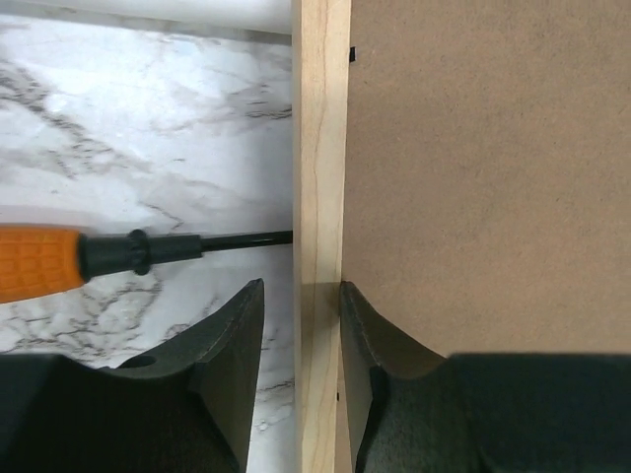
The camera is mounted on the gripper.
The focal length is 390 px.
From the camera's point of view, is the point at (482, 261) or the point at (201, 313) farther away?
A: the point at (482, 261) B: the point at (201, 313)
A: the point at (482, 261)
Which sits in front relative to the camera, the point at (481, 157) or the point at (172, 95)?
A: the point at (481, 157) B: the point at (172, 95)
B: the point at (172, 95)
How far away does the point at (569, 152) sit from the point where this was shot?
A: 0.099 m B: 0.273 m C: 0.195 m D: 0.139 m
C: 0.195 m
